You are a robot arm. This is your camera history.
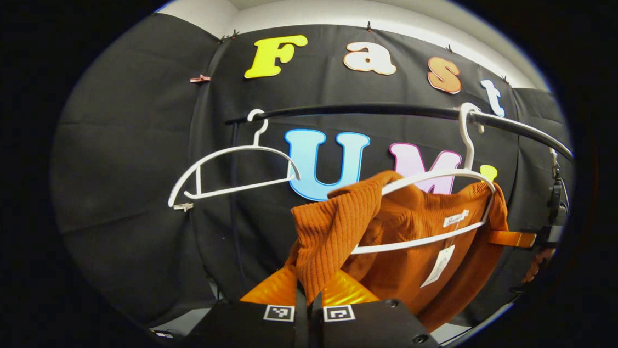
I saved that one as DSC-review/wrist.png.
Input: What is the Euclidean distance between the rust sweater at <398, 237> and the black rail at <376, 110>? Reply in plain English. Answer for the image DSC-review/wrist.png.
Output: Taking depth into account, the rust sweater at <398, 237> and the black rail at <376, 110> are 0.190 m apart.
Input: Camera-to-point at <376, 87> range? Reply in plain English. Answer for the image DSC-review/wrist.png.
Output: From where the picture was taken, the point at <376, 87> is about 0.618 m away.
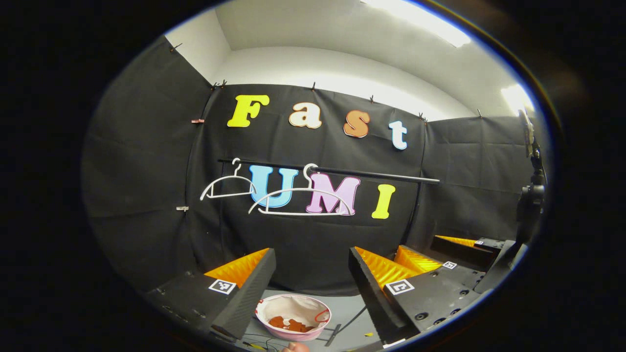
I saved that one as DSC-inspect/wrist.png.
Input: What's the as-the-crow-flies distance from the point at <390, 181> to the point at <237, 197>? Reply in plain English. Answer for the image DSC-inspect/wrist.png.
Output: The point at <390, 181> and the point at <237, 197> are 1.139 m apart.
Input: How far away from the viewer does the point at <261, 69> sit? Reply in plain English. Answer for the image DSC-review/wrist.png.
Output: By my estimate, the point at <261, 69> is 0.687 m from the camera.
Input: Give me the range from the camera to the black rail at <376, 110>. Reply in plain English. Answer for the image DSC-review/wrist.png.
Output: The depth at the black rail at <376, 110> is 0.216 m.
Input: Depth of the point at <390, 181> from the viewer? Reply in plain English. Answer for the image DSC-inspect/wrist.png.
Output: Relative to the camera, the point at <390, 181> sits at a depth of 1.083 m.
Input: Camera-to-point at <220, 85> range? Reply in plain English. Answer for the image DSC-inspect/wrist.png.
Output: Relative to the camera, the point at <220, 85> sits at a depth of 0.981 m.
